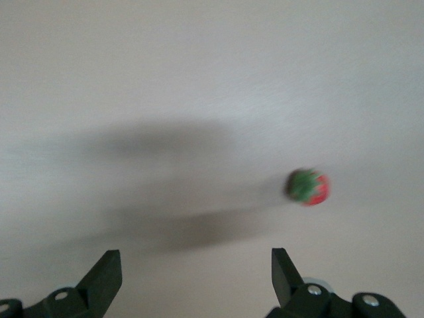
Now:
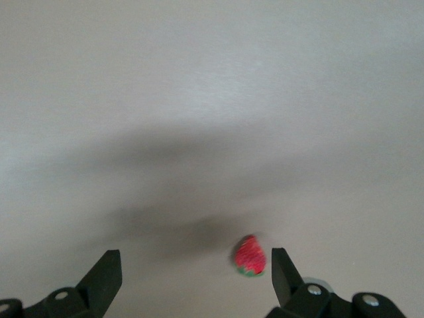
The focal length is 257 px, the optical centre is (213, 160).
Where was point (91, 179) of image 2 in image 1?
[193, 294]
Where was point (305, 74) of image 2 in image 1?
[404, 221]
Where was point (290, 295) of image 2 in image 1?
on the gripper
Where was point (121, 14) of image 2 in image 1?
[248, 155]
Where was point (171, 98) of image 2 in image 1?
[280, 231]
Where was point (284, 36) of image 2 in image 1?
[391, 186]
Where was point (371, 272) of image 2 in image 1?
out of view
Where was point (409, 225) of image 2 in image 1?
out of view
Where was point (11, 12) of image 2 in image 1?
[151, 145]
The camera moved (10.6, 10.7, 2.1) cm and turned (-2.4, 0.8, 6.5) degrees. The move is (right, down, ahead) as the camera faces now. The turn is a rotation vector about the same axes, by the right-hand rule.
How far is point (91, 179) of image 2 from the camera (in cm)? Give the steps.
In image 1: (193, 294)
Lens distortion: small
Corrected for the turn = (193, 294) rotated by (2.4, -0.8, -6.5) degrees = (204, 282)
Parallax in x = 204 - 91 = 113 px
Pixels from centre = 204 - 213 = -9 px
Depth = (focal length * move right - pixels from centre * move ahead) / parallax = (257 * 10.6 - (-9) * 2.1) / 113 = (2724.2 - (-18.9)) / 113 = 2743.1 / 113 = 24.3 cm
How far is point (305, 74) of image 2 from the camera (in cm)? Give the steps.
In image 1: (404, 221)
Lens distortion: small
Corrected for the turn = (404, 221) rotated by (2.4, -0.8, -6.5) degrees = (402, 188)
Parallax in y = 188 - 74 = 114 px
Pixels from centre = 188 - 160 = 28 px
Depth = (focal length * move down - pixels from centre * move ahead) / parallax = (257 * 10.7 - 28 * 2.1) / 114 = (2749.9 - 58.8) / 114 = 2691.1 / 114 = 23.6 cm
